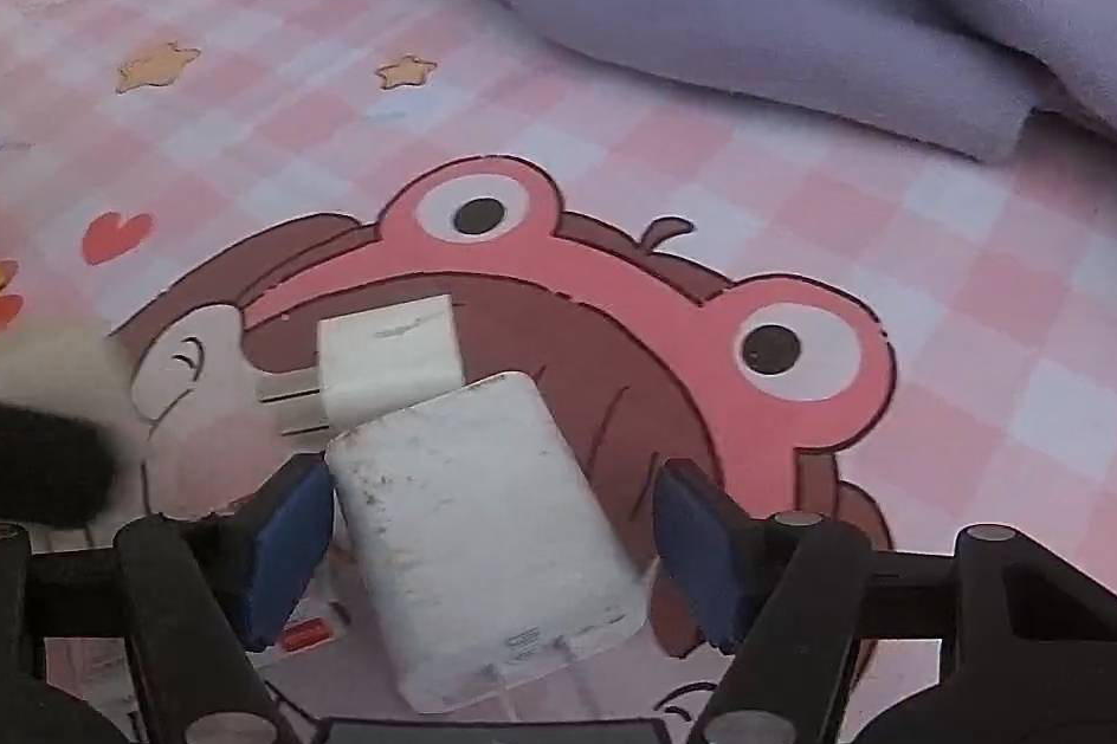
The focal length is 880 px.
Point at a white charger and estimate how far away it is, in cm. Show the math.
Pixel: (483, 531)
Edges: (364, 583), (594, 497)
Size in pixels = √((594 − 364)² + (583 − 497)²) = 246 px
Actual size ≈ 4.2 cm
Distance from the camera = focal length × actual size / size in pixels = 880 × 4.2 / 246 = 15.0 cm
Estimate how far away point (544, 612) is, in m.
0.134
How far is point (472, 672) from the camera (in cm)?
13.1
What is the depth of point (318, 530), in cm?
12.8
